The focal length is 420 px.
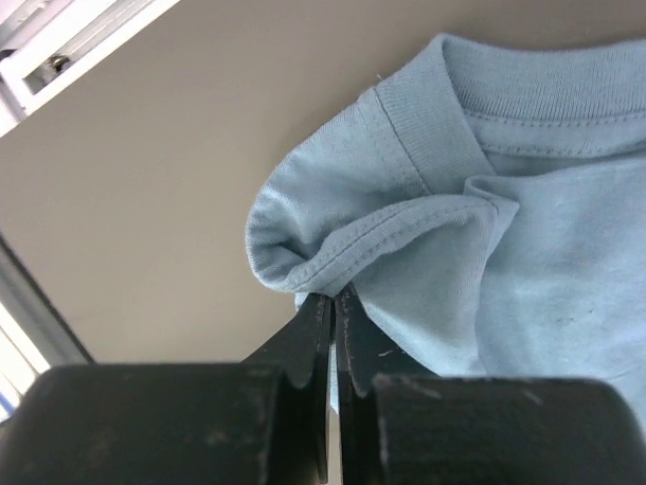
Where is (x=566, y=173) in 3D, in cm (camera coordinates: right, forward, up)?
(7.3, 12.2, 2.1)

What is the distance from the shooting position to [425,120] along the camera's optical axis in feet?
0.410

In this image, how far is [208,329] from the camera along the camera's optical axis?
19.8 cm

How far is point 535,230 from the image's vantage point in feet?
0.432

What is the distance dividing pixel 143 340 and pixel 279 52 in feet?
0.524

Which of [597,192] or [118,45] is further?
[118,45]

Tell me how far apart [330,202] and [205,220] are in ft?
0.202

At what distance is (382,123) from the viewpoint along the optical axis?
0.419ft

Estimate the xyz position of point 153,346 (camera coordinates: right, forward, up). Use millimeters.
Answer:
(-88, 216, -54)

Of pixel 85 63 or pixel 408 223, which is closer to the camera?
pixel 408 223

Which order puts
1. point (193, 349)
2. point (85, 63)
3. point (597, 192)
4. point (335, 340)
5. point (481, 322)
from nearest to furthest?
1. point (335, 340)
2. point (597, 192)
3. point (481, 322)
4. point (85, 63)
5. point (193, 349)

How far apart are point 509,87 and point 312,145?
62 millimetres

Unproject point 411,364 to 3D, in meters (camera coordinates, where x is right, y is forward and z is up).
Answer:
(0.017, 0.080, -0.024)

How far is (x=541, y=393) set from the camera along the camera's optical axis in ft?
0.105

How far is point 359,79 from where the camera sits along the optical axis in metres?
0.131

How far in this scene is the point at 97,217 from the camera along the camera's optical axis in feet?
0.621

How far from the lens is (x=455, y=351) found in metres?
0.145

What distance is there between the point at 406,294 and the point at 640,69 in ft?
0.305

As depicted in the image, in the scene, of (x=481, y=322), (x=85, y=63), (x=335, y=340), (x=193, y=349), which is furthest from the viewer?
(x=193, y=349)

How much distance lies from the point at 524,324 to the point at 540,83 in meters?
0.081

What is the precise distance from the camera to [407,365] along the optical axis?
0.259ft

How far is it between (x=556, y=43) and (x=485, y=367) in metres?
0.111

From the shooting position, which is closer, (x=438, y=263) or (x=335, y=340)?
(x=335, y=340)
